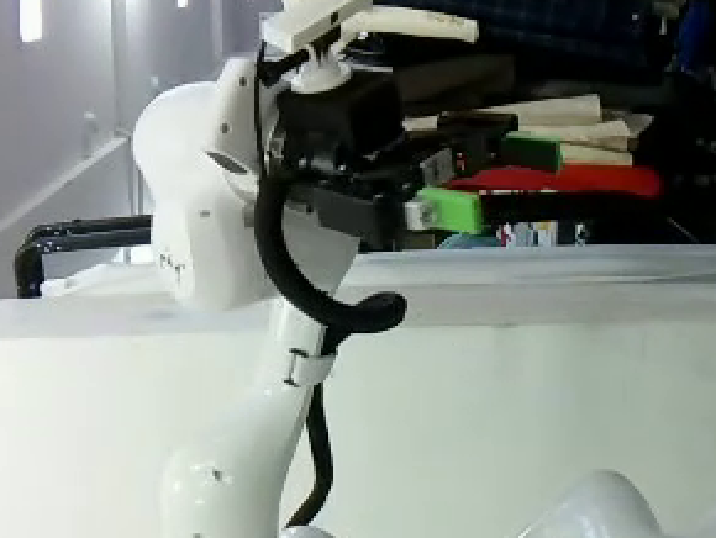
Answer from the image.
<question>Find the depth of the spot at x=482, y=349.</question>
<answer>about 6.1ft</answer>
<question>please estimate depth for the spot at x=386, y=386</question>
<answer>about 6.2ft</answer>
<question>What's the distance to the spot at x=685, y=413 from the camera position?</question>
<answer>about 6.1ft</answer>
